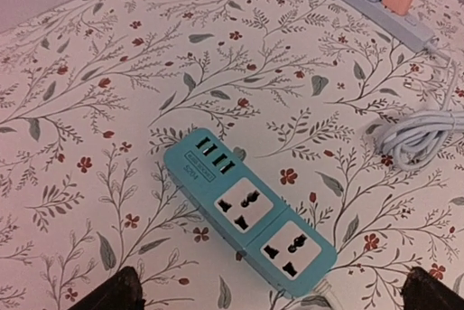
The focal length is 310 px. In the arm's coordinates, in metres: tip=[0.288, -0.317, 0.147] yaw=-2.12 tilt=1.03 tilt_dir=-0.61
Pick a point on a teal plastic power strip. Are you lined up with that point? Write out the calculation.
Teal plastic power strip: pixel (249, 222)
Spot straight below the gripper: (251, 305)
Offset right in the image ≈ -0.005 m
Offset up in the image ≈ 0.059 m
Image right, in the arm's axes = (cos(yaw), sin(yaw)) = (cos(-2.12), sin(-2.12)) = (-0.522, -0.853)
Image up, in the arm's axes = (-sin(yaw), cos(yaw)) = (0.853, -0.522)
Move = offset right × image right + offset up × image up = -0.005 × (-0.522, -0.853) + 0.059 × (0.853, -0.522) = (0.053, -0.027) m
Target = tip + move = (0.288, -0.317) + (0.053, -0.027) = (0.341, -0.344) m
Distance to move = √(0.053² + (-0.027)²) = 0.059 m
Lined up (within 0.02 m)? 0.059 ≥ 0.02, so no
